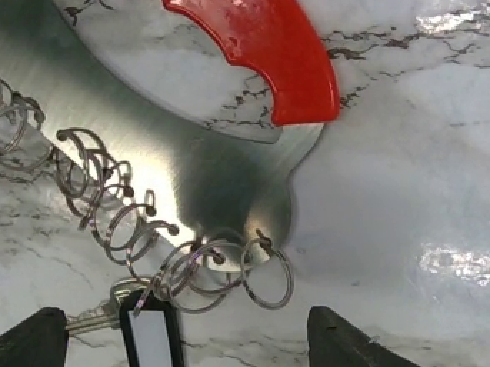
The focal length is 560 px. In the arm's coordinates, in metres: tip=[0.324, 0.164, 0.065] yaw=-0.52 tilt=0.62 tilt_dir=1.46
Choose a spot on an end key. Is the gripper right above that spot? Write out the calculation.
End key: pixel (93, 319)
Going straight down, the gripper lands at: (227, 261)
Error right in the image ≈ -0.053 m
Error up in the image ≈ -0.028 m
Image right, in the arm's axes = (cos(yaw), sin(yaw)) = (cos(-0.52), sin(-0.52)) = (0.868, -0.497)
Image up, in the arm's axes = (-sin(yaw), cos(yaw)) = (0.497, 0.868)
Move = error right · image right + error up · image up = -0.053 · (0.868, -0.497) + (-0.028) · (0.497, 0.868) = (-0.060, 0.002) m
New position = tip + move = (0.324, 0.164) + (-0.060, 0.002) = (0.264, 0.166) m
Distance to move = √((-0.060)² + 0.002²) = 0.060 m
Lined up (within 0.02 m)? 0.060 ≥ 0.02, so no
